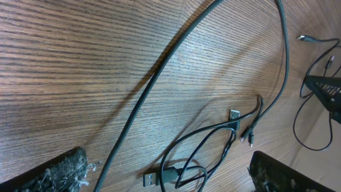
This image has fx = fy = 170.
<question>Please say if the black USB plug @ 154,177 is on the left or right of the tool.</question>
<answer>The answer is left.</answer>
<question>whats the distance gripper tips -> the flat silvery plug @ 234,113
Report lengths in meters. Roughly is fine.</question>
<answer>About 0.16 meters.</answer>
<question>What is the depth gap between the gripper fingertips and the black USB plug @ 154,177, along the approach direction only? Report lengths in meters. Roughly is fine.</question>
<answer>0.06 meters more.</answer>
